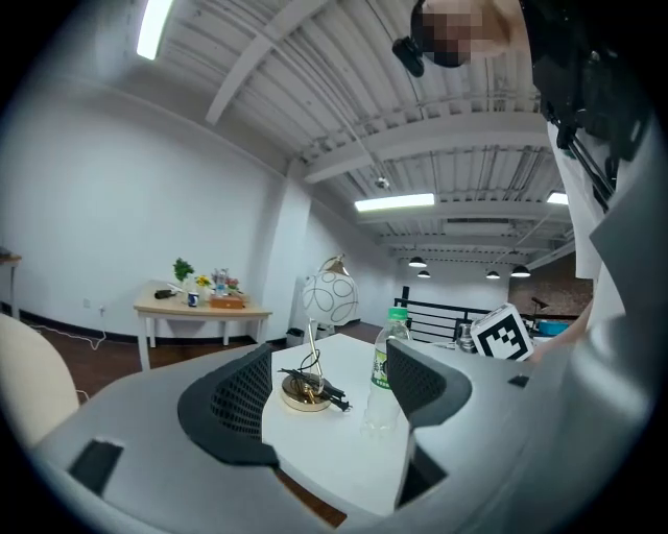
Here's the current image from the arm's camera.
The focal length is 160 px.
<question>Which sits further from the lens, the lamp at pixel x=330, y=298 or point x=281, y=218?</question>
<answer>point x=281, y=218</answer>
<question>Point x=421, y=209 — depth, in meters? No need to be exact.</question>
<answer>roughly 3.26 meters</answer>
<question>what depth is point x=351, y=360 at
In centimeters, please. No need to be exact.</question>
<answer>roughly 66 centimeters</answer>
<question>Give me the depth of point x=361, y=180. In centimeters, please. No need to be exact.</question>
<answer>roughly 287 centimeters</answer>
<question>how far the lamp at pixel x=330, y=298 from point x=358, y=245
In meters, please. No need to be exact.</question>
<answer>roughly 4.61 meters</answer>
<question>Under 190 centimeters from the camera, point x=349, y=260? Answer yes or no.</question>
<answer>no</answer>
